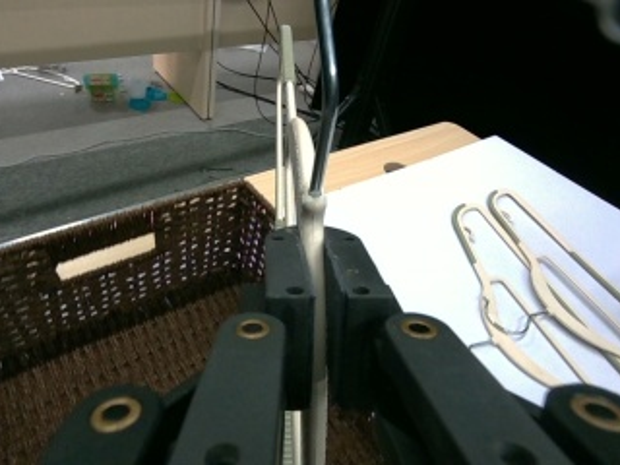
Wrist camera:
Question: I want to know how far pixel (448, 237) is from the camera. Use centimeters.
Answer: 56.2 cm.

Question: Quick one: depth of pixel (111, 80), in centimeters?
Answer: 210.6 cm.

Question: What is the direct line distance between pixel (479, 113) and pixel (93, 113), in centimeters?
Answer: 165.3 cm.

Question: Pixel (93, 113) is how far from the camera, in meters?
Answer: 1.903 m.

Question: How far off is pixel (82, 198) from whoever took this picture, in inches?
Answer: 57.4 in.

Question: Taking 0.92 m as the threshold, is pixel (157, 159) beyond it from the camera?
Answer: Yes.

